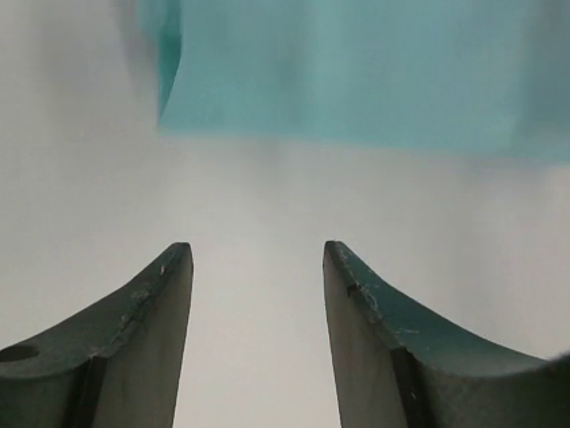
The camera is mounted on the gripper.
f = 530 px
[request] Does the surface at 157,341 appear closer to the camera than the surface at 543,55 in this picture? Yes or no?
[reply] yes
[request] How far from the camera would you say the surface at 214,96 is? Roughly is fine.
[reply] about 23 cm
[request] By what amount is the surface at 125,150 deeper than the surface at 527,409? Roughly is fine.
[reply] about 19 cm
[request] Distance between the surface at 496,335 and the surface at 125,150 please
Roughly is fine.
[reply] about 23 cm
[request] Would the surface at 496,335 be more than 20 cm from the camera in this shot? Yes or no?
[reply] yes
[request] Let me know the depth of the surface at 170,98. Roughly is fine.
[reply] about 23 cm
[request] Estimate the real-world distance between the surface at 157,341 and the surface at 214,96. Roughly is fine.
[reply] about 15 cm
